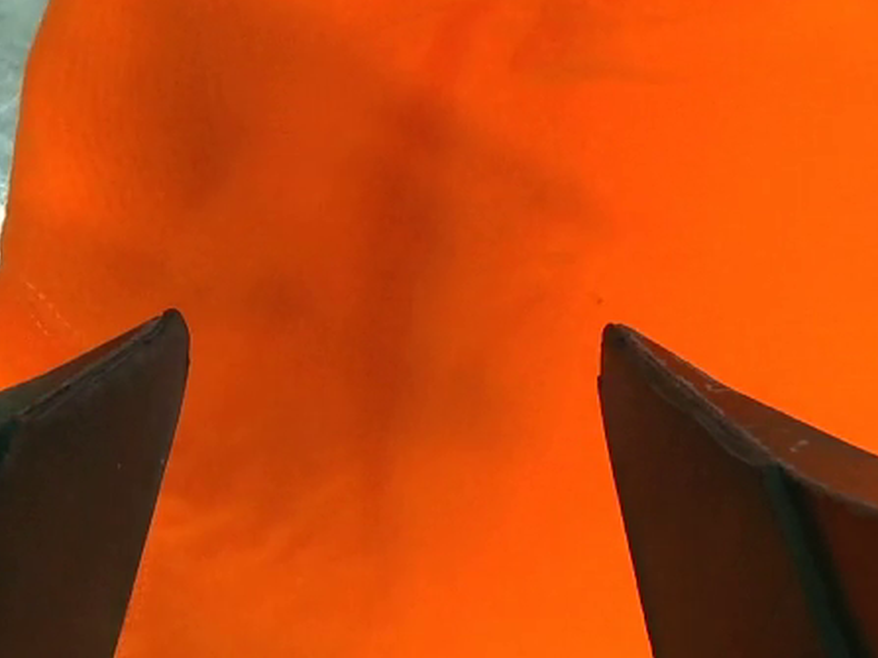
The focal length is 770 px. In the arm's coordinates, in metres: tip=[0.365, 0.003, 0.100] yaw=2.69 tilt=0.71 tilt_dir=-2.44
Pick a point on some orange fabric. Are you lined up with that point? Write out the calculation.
Orange fabric: pixel (399, 95)
Spot straight below the gripper: (310, 239)
Gap right in the image ≈ 0.026 m
Gap up in the image ≈ 0.042 m
Image right, in the arm's axes = (cos(yaw), sin(yaw)) = (cos(2.69), sin(2.69)) = (-0.900, 0.436)
Image up, in the arm's axes = (-sin(yaw), cos(yaw)) = (-0.436, -0.900)
Move = gap right × image right + gap up × image up = 0.026 × (-0.900, 0.436) + 0.042 × (-0.436, -0.900) = (-0.042, -0.026) m
Target = tip + move = (0.365, 0.003) + (-0.042, -0.026) = (0.323, -0.023) m
Length of the move = √((-0.042)² + (-0.026)²) = 0.049 m
Lined up (within 0.02 m)? 0.049 ≥ 0.02, so no
